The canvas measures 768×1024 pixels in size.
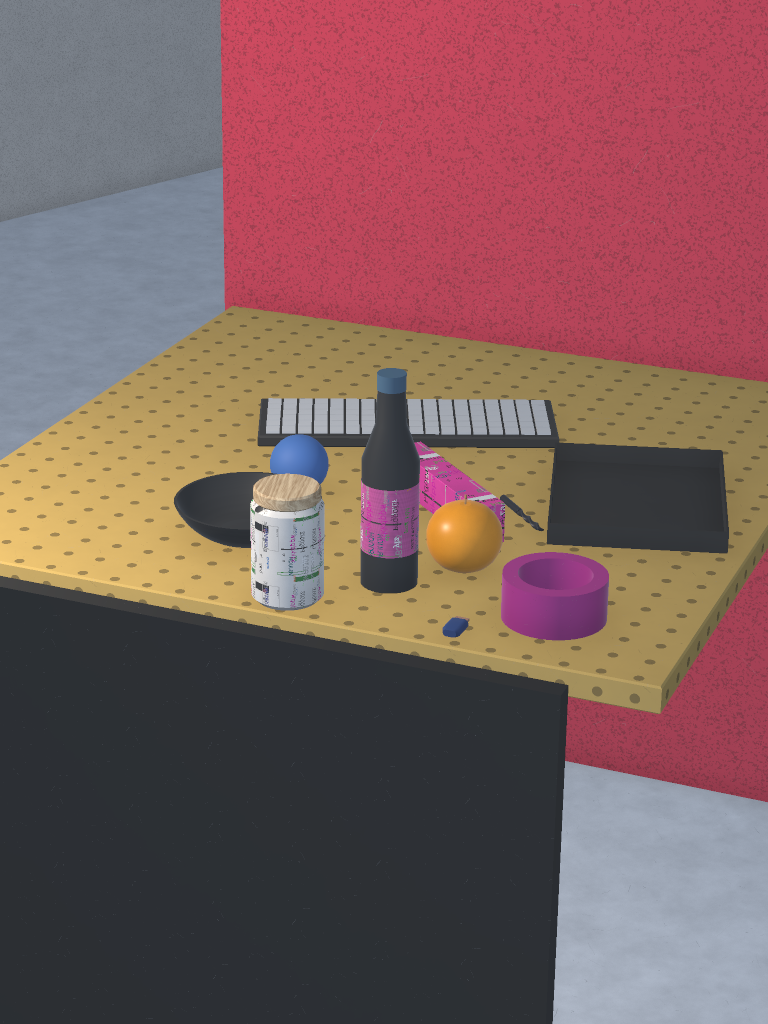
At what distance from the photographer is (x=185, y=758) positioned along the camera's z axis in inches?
82.57

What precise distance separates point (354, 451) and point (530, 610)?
0.526m

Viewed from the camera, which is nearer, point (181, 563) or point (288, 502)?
point (288, 502)

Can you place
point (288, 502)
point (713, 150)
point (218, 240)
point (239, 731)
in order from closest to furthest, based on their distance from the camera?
point (239, 731)
point (288, 502)
point (713, 150)
point (218, 240)

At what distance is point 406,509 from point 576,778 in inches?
39.90

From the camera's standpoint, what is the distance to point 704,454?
2.807 m

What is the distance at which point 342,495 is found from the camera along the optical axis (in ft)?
8.957

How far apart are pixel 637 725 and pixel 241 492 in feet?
2.955

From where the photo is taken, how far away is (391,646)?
2.404 metres

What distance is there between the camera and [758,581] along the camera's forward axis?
10.493 feet

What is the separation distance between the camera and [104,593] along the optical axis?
251.5 cm

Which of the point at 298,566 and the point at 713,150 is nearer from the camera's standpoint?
the point at 298,566

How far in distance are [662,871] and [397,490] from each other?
3.026 feet

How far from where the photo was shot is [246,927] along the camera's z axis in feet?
7.020

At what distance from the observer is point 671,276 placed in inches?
121.62

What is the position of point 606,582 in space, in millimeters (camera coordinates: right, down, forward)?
(222, 70, 2408)

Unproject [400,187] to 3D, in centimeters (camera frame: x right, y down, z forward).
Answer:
(2.2, -42.9, 318.8)

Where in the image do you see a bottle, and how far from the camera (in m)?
[390,493], 2.447 m
